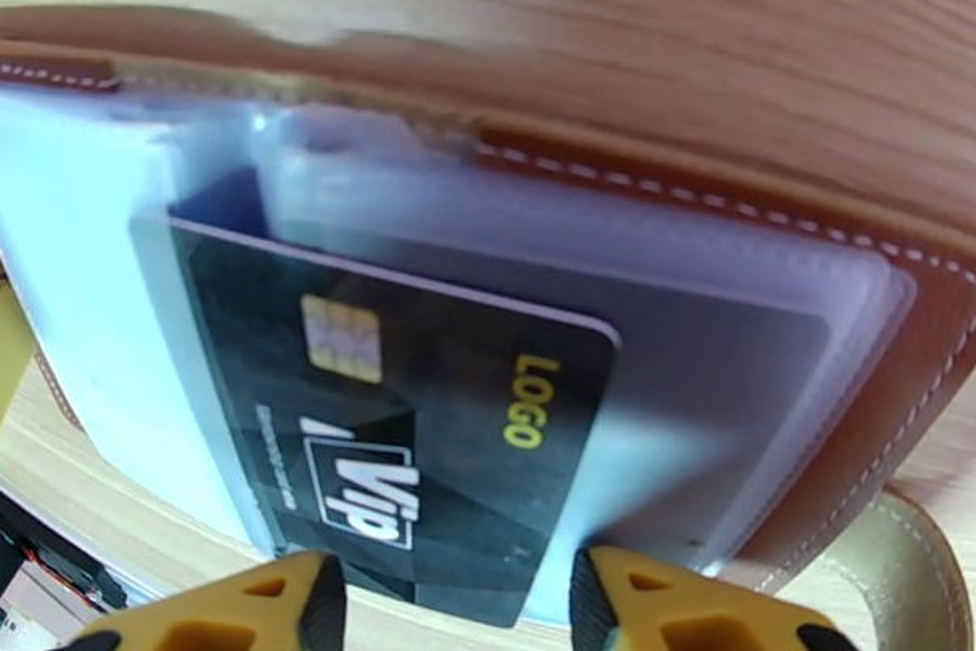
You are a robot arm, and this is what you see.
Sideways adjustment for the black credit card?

Left 0.007 metres.

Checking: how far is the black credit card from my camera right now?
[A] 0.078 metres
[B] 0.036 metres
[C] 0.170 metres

[A] 0.078 metres

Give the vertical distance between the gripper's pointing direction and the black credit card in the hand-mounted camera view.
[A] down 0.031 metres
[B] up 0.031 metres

[B] up 0.031 metres

